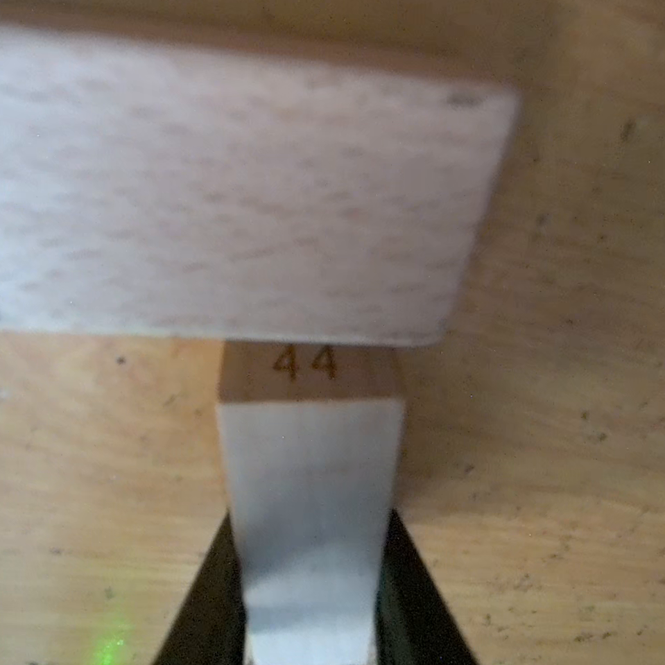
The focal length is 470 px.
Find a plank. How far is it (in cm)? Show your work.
Location: (294, 532)
Opposite edges: (230, 504), (389, 510)
Apparent span = √((389 - 230)² + (510 - 504)²) = 159 px
True span ≈ 2.3 cm
Distance = focal length · true span / apparent span = 470 · 2.3 / 159 = 6.8 cm
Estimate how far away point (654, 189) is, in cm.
6.4
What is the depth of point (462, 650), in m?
0.06
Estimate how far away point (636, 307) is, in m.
0.07
